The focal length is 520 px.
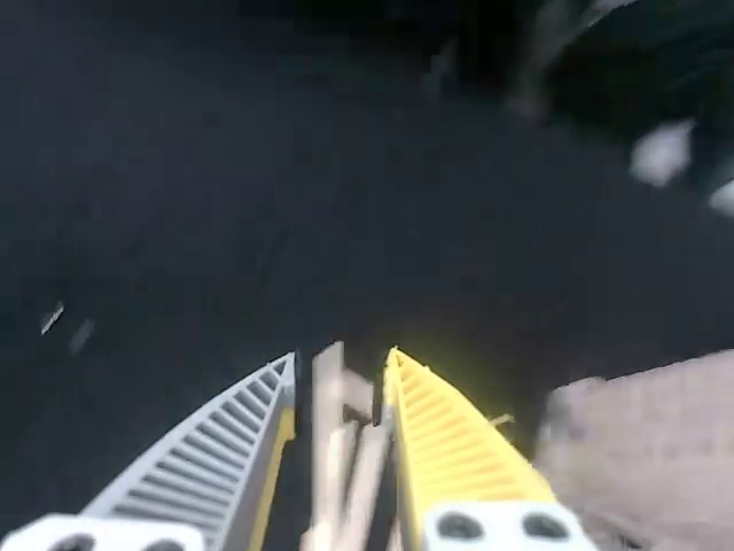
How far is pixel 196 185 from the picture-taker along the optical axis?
0.988 ft

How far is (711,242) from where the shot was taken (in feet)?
1.172

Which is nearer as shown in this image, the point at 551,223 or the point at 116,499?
the point at 116,499

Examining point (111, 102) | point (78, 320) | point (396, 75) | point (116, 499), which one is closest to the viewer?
point (116, 499)

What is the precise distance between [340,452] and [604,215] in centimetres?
23.2

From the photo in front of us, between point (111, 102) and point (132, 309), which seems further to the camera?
point (111, 102)

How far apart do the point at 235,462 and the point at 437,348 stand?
0.219m

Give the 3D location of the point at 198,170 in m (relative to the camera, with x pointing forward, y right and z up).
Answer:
(0.305, -0.090, 0.057)

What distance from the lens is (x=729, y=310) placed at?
342 millimetres

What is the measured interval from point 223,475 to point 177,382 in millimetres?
191

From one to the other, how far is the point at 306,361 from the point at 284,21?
231mm

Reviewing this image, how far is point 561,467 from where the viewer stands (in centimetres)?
28.6

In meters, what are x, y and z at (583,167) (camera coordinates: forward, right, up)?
(0.359, 0.157, 0.069)

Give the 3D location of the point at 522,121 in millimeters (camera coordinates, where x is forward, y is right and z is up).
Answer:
(363, 117, 102)

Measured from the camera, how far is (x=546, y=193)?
0.346 m

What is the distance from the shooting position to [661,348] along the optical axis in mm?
324

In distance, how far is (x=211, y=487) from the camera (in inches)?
3.18

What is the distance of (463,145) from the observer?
1.137 feet

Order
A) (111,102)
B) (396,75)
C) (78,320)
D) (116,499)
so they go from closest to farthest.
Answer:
(116,499) → (78,320) → (111,102) → (396,75)

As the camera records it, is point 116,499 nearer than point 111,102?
Yes

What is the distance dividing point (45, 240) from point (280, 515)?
7.28 inches

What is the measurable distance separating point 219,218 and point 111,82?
110 millimetres

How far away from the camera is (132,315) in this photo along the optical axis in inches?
10.56
